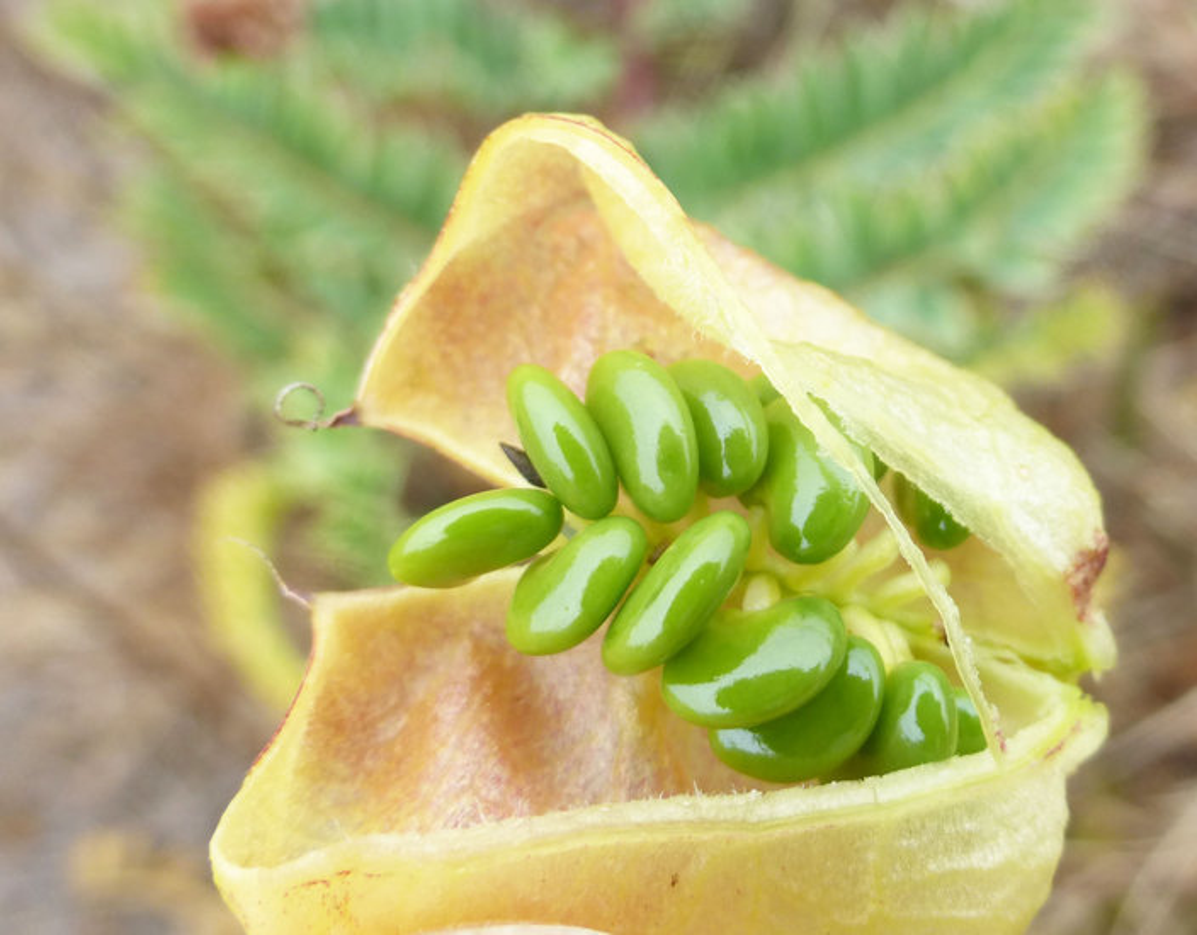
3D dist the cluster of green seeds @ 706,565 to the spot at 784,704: 0.004 m
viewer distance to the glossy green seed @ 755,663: 0.040 m
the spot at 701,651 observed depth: 0.041 m
